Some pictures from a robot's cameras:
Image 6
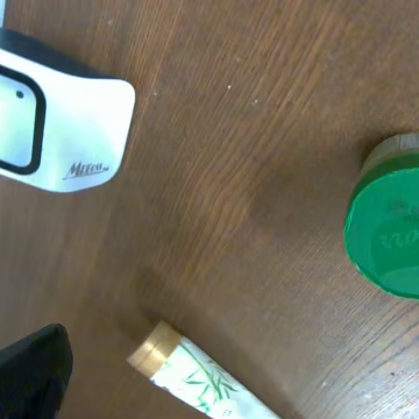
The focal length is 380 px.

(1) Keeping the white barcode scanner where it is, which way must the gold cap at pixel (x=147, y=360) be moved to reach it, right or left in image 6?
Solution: left
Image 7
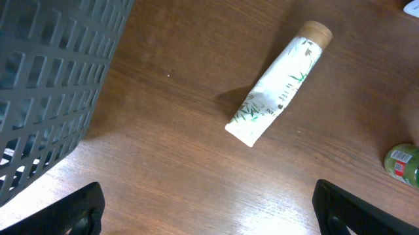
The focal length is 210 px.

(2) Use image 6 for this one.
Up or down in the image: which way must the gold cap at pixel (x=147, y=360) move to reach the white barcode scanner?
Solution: up
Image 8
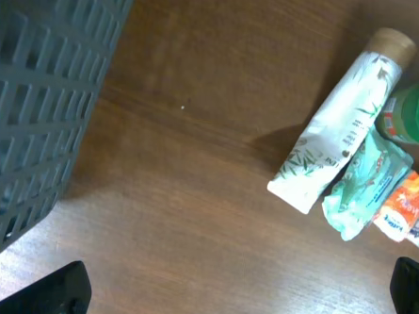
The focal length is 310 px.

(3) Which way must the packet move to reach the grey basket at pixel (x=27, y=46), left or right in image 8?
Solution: left
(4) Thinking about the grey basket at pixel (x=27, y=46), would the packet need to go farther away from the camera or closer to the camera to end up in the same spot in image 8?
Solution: closer
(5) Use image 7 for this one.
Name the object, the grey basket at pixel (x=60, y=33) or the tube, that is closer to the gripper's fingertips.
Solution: grey basket
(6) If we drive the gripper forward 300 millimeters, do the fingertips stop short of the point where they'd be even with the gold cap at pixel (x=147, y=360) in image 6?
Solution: No
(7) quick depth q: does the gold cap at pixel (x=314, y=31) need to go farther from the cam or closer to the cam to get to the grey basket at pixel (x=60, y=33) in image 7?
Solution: closer
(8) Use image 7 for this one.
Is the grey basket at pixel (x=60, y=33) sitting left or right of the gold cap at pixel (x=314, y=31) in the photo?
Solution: left
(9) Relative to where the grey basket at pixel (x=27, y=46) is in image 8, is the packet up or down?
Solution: down
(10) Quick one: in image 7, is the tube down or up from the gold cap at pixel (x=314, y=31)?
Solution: down
